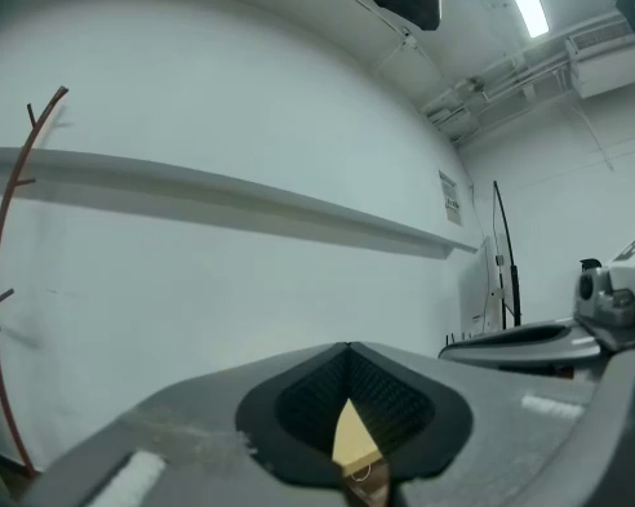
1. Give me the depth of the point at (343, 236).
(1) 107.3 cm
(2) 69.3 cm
(1)
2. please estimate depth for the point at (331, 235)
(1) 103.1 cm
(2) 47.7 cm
(1)
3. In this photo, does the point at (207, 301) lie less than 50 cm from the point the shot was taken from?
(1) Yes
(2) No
(2)
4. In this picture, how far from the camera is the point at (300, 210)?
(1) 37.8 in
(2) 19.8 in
(1)
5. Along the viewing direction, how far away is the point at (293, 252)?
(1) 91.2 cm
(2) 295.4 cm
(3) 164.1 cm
(1)
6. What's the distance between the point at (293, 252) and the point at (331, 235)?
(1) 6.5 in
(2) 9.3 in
(2)
